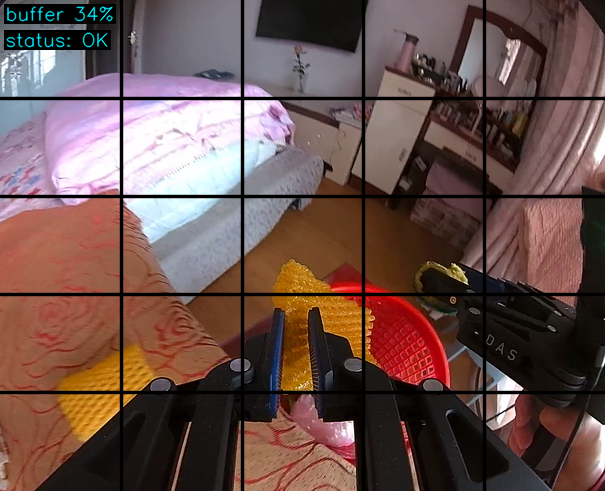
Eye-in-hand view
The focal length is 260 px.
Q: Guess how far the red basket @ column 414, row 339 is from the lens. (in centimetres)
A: roughly 28.3 cm
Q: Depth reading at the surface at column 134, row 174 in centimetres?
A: roughly 52.1 cm
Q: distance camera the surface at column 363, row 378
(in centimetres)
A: roughly 6.9 cm
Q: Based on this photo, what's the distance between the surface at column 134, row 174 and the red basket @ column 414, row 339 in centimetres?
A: roughly 67.6 cm
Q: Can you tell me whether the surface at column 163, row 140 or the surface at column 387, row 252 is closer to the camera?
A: the surface at column 163, row 140
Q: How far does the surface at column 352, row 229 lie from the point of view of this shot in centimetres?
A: roughly 127.1 cm
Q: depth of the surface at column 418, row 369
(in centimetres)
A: roughly 26.9 cm
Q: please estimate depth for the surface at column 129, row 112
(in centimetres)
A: roughly 51.1 cm
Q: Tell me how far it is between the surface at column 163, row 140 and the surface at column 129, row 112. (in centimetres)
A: roughly 14.9 cm
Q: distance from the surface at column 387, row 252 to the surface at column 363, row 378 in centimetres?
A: roughly 120.3 cm
